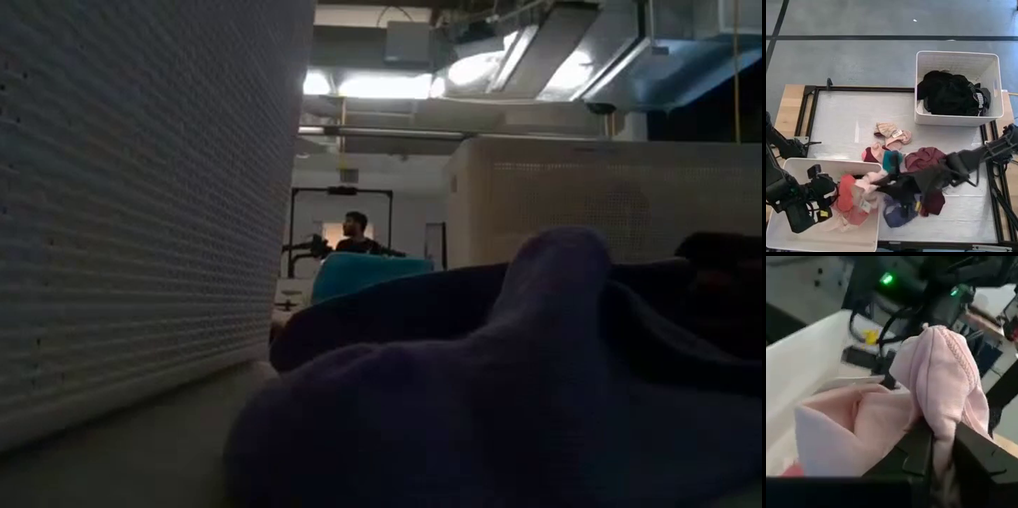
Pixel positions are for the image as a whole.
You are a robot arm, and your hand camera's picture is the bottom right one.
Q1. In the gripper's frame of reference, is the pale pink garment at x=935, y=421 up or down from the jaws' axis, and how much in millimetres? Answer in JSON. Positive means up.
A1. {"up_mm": 12}

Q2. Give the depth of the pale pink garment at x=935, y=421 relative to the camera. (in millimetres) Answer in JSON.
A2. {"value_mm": 90}

